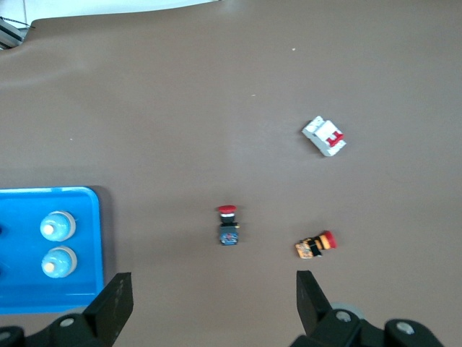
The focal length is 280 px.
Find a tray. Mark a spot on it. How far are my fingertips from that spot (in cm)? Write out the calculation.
Where the fingertips would meet: pixel (214, 276), depth ≈ 16.4 cm
Tray: pixel (27, 290), depth ≈ 61.3 cm
Forward = object depth - fingertip depth = 61.3 - 16.4 = 44.9 cm
Right of the fingertips ≈ -44.3 cm
Down from the fingertips ≈ 19.8 cm
Distance = sqrt(forward^2 + right^2 + down^2) = sqrt(44.9^2 + (-44.3)^2 + 19.8^2) = 66.1 cm
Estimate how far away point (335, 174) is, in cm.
58.9
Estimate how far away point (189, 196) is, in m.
0.598
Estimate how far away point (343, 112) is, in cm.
58.5
